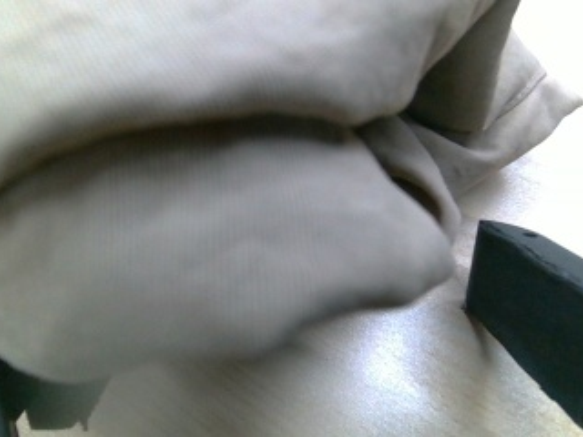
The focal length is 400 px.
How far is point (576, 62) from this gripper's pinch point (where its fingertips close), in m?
0.126

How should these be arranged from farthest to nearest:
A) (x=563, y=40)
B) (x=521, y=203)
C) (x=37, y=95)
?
(x=563, y=40) → (x=521, y=203) → (x=37, y=95)

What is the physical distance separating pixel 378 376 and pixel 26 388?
73 millimetres

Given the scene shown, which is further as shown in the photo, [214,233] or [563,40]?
[563,40]

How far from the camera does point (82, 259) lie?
44 mm

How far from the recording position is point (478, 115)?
0.091 m

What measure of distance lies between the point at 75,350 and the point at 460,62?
0.081m

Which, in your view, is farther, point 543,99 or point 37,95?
point 543,99

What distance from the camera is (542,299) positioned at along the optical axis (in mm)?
74

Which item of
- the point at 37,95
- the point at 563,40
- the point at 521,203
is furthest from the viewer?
the point at 563,40

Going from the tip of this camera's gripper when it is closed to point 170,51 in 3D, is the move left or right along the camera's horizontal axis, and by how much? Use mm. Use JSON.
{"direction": "left", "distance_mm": 17}

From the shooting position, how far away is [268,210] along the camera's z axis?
4.9cm

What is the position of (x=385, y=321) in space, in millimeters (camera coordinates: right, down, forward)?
(24, 27, 105)

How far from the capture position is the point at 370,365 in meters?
0.098

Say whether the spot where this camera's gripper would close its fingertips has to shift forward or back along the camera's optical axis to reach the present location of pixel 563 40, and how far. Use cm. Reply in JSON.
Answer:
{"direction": "forward", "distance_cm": 4.2}

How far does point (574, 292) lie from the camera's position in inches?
2.75

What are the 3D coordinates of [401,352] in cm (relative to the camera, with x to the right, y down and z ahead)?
(2.8, 3.4, 10.1)

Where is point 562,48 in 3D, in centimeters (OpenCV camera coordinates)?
(10.2, -6.4, 15.3)

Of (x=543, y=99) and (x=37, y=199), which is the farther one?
(x=543, y=99)

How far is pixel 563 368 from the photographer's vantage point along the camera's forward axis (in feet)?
0.238

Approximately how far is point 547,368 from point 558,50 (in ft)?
0.429

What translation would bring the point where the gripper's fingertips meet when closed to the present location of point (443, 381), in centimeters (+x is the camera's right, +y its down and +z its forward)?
(3.4, 3.2, -1.3)

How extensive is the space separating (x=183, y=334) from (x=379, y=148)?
0.134ft

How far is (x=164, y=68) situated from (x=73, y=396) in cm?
6.2

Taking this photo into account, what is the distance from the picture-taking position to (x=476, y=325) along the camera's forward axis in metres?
0.090

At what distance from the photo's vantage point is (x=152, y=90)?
4.3 cm
